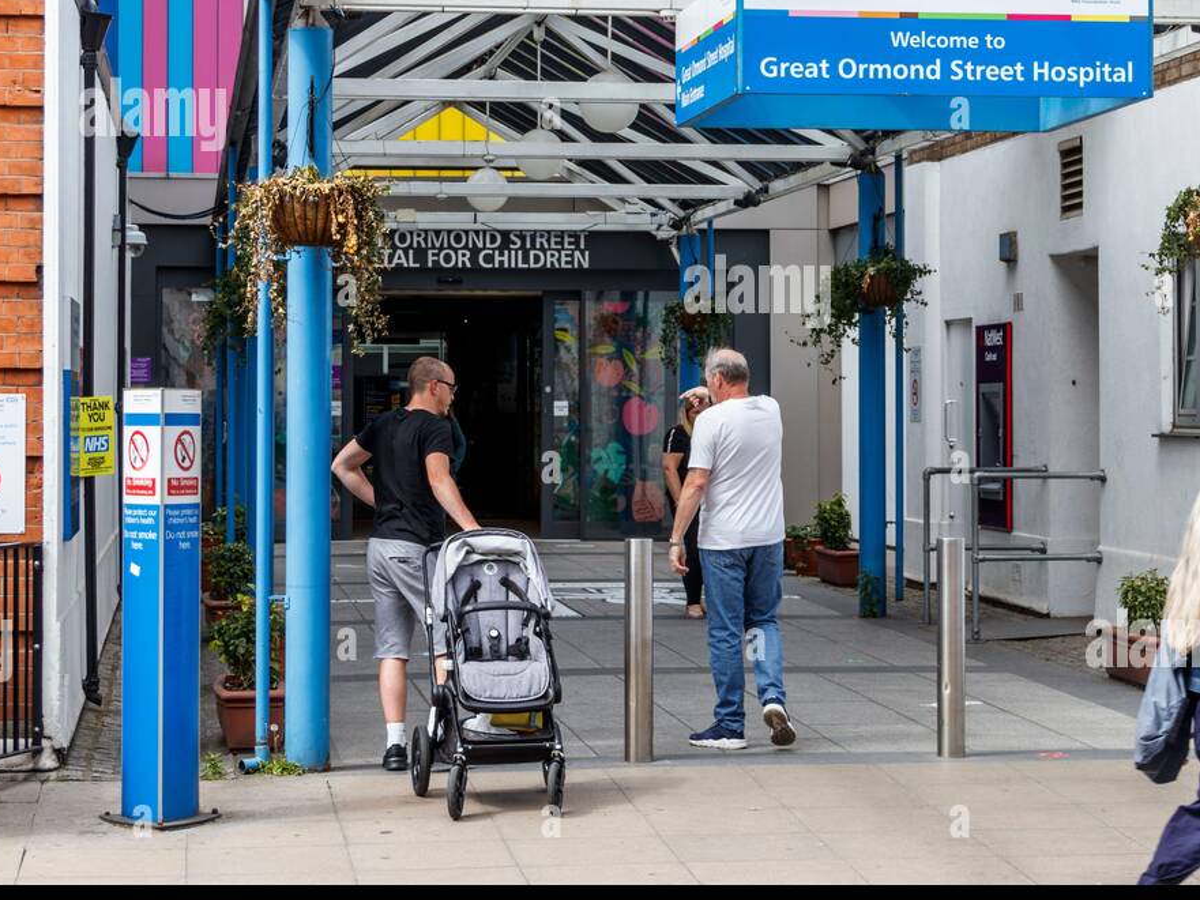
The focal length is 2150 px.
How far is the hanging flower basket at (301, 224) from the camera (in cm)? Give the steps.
Opposite edges: (269, 220), (333, 220)
Physical size ≈ 27.3 cm
Size in pixels = 333 - 269 = 64 px
Distance from the camera = focal length × physical size / size in pixels = 2150 × 27.3 / 64 = 917.1 cm
